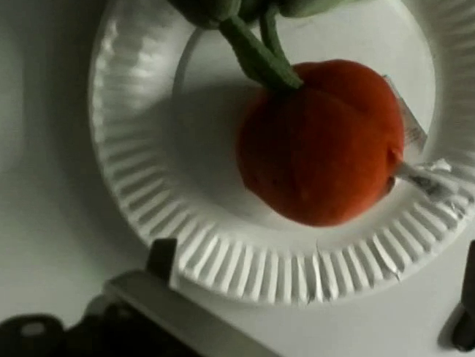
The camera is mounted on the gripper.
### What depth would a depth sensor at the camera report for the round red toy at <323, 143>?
Around 21.6 cm.

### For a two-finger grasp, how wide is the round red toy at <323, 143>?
Around 6.7 cm.

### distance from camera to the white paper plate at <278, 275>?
Around 30.8 cm.

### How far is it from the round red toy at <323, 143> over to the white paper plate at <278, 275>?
Around 11.6 cm.

